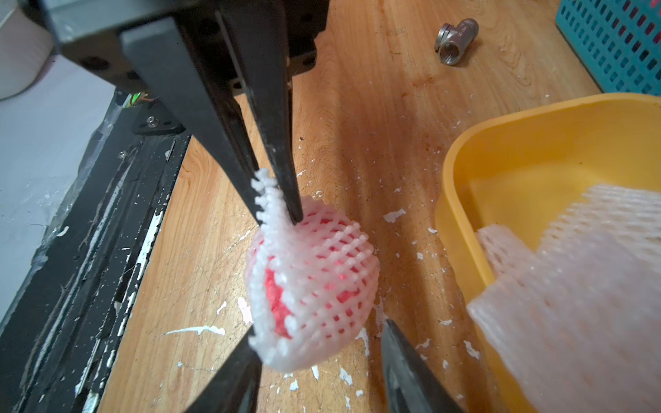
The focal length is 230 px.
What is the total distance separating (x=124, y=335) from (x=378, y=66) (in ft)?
1.357

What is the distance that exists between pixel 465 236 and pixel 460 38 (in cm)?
25.4

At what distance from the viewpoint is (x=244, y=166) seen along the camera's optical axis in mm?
103

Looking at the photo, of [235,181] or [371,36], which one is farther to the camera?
[371,36]

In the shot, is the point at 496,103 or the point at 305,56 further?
the point at 496,103

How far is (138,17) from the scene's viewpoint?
7.0 centimetres

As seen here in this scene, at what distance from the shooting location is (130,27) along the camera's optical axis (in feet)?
0.235

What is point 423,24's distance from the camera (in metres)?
0.345

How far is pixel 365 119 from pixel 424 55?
130 millimetres

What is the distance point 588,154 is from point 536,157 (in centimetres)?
3.7

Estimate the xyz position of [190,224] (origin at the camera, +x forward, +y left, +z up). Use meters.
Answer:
(0.262, 0.151, -0.025)

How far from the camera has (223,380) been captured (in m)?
0.066

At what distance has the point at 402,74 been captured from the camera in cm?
30.8

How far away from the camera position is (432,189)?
0.756 feet

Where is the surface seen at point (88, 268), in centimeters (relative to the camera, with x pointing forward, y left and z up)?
(25.8, 26.3, -7.1)

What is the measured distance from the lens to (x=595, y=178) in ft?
0.651

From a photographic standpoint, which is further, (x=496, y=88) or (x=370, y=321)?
(x=496, y=88)

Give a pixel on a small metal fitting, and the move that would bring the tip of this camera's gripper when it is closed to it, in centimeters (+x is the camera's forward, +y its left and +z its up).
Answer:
(455, 41), offset (18.1, -15.8, 22.9)
